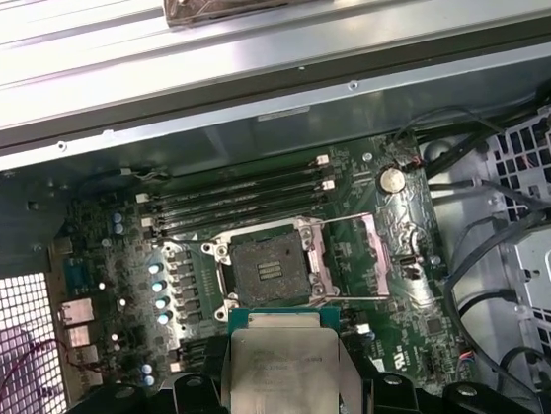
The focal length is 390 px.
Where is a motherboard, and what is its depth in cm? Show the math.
Location: (326, 226)
Endpoints: (63, 318), (444, 259)
Apparent size = sqrt((444 - 63)^2 + (318 - 259)^2) = 386 px
Physical size: about 30.2 cm
Distance from the camera = focal length * physical size / apparent size = 390 * 30.2 / 386 = 30.5 cm
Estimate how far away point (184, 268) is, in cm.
31.5
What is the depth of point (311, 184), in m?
0.322
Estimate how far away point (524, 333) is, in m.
0.328
